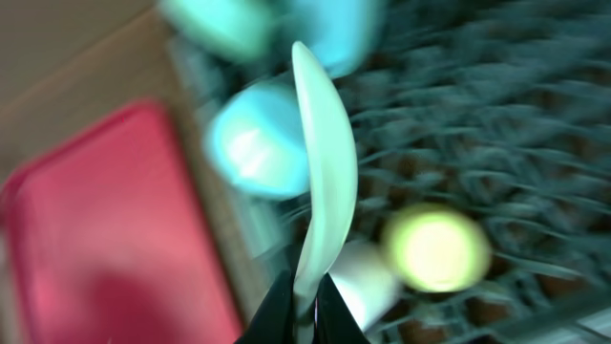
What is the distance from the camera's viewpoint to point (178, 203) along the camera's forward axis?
0.410 m

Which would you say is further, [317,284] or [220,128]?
[220,128]

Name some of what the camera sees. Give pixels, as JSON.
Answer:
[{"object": "white spoon", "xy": [325, 163]}]

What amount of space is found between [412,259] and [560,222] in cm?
18.8

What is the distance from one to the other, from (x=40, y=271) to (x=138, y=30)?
38.6 centimetres

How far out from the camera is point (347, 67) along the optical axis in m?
0.347

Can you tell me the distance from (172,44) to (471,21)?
40.2 cm

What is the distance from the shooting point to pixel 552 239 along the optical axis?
0.301m

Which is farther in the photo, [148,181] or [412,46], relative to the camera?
[148,181]

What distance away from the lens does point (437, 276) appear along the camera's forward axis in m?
0.221

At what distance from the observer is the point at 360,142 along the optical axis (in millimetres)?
359

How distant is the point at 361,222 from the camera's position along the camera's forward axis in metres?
0.346

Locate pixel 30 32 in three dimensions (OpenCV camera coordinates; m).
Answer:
(-0.462, -0.236, 0.522)

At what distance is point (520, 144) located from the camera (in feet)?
1.032

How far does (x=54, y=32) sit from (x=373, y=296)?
63.2 centimetres

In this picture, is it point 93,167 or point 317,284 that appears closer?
point 317,284

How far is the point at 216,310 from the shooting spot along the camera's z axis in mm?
374

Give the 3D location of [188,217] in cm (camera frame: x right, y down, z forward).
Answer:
(-14.8, 6.0, 40.2)
